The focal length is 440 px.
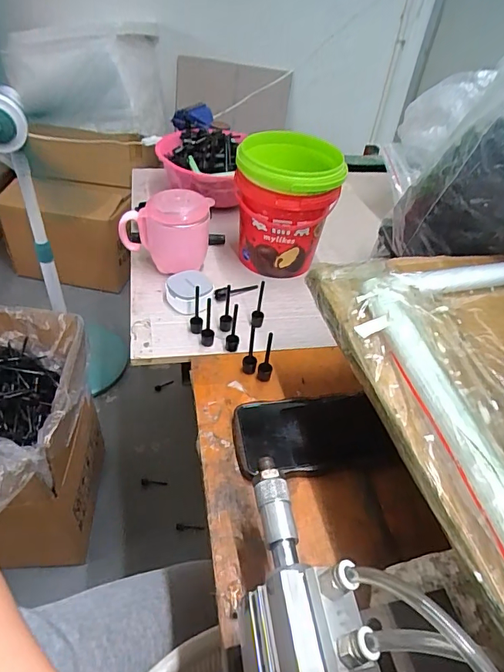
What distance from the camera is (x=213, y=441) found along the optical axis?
1.361ft

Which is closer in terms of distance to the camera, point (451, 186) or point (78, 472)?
point (451, 186)

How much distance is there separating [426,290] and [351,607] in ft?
0.786

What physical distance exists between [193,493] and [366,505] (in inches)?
31.79

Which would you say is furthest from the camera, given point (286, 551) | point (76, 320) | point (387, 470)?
point (76, 320)

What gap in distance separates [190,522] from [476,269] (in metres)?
0.922

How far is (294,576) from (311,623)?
24 millimetres

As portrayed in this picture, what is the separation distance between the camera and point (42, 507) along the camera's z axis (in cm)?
80.6

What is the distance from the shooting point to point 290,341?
0.526 m

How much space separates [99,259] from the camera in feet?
5.170

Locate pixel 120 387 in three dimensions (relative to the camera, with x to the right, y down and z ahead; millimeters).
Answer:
(-394, 154, 1332)

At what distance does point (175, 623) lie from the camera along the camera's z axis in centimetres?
51.1

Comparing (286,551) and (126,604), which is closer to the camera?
(286,551)

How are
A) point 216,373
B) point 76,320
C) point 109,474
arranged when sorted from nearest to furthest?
point 216,373
point 76,320
point 109,474

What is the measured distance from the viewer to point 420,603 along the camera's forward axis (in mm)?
220

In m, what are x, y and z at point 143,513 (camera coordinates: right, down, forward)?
(-0.268, 0.440, 1.101)

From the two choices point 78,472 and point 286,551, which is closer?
point 286,551

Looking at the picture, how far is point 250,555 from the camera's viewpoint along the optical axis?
34.3cm

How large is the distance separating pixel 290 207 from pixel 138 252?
0.220 metres

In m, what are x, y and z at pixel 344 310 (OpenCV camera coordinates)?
(0.074, -0.020, 0.355)

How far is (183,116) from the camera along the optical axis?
0.823 m

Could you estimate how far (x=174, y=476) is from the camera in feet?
3.739

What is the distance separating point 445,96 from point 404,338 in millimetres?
447
